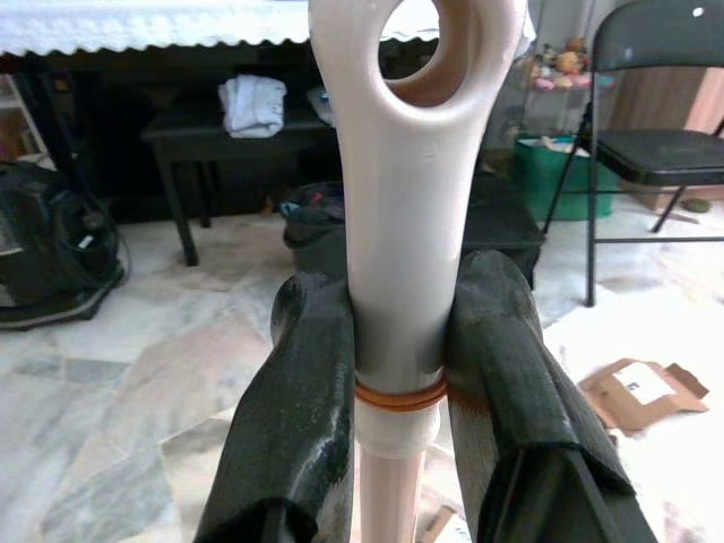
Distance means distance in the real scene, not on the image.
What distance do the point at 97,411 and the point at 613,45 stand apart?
153.8cm

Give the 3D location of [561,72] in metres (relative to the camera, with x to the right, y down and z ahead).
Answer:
(0.703, -0.716, 1.665)

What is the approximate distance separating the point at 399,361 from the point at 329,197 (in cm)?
115.3

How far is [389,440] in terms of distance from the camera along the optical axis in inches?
4.21

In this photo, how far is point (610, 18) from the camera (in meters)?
1.209

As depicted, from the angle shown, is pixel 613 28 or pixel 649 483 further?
pixel 613 28

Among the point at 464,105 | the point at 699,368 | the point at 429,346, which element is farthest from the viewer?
the point at 699,368

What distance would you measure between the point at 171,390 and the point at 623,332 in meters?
1.102

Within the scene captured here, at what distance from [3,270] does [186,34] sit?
733 mm

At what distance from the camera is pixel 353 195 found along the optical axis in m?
0.075

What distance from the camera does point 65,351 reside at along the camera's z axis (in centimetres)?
113.2

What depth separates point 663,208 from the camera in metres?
1.662

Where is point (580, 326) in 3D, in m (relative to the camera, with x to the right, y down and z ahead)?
(0.548, 0.143, 1.183)

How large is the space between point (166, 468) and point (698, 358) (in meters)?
1.201

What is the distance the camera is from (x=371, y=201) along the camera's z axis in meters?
0.072

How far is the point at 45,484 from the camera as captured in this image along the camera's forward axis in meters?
0.864

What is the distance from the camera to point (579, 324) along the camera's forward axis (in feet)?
3.906

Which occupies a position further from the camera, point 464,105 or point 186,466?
point 186,466

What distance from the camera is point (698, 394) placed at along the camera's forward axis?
3.265 feet

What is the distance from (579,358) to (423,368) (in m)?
1.134

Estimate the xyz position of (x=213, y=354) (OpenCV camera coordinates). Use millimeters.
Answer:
(-372, 203, 1113)

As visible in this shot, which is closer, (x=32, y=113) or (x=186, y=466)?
(x=186, y=466)

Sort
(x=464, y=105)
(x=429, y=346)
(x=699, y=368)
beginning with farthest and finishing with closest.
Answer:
(x=699, y=368) > (x=429, y=346) > (x=464, y=105)
